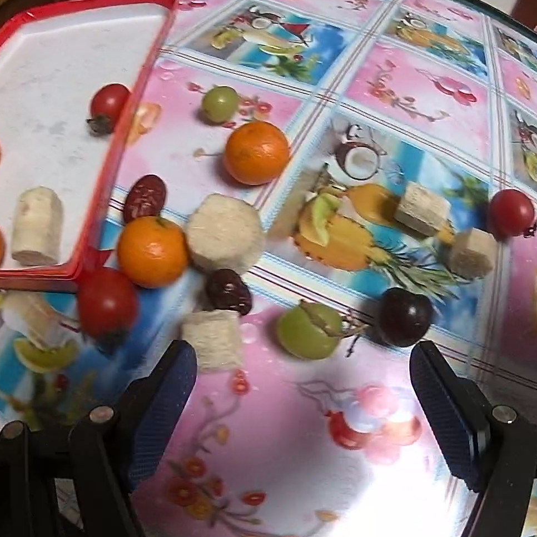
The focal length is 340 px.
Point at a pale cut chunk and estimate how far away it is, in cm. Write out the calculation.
Pixel: (224, 234)
Endpoints: (222, 268), (228, 196)
Size in the image = √((228 − 222)² + (268 − 196)²) = 72 px
Actual size ≈ 3.2 cm
Distance = focal length × actual size ÷ size in the image = 340 × 3.2 ÷ 72 = 15.1 cm
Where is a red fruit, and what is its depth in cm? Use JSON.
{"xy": [512, 212], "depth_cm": 18.0}
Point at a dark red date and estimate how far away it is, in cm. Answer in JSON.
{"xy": [147, 194], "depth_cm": 15.8}
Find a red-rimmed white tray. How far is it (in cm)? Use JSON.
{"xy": [30, 86], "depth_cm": 19.3}
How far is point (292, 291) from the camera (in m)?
0.164
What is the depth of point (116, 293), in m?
0.127
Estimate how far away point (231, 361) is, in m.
0.128
